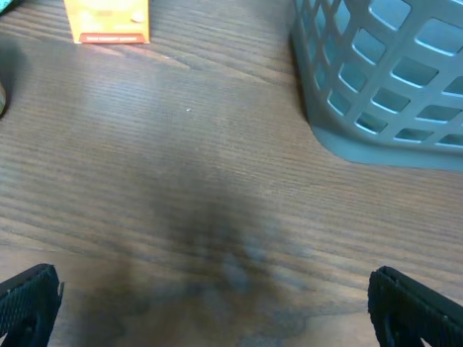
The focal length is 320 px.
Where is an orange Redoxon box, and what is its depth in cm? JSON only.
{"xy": [108, 14], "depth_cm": 27.0}
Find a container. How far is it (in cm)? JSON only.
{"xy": [412, 55], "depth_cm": 17.3}
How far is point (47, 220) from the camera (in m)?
0.197
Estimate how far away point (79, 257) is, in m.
0.188
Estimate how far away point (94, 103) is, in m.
0.253
